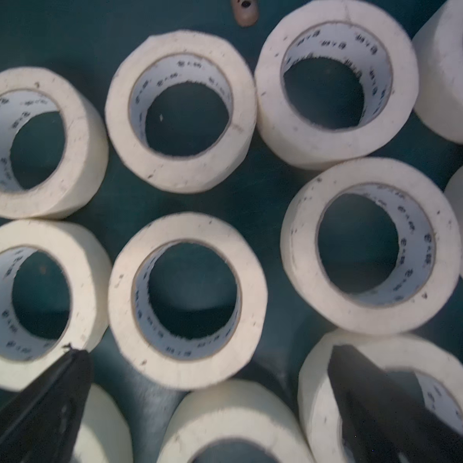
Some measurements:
left/right shift for the roll at (186, 369) (cm): 1.3 left
remaining gripper advance to the roll at (186, 369) (cm): 6.3
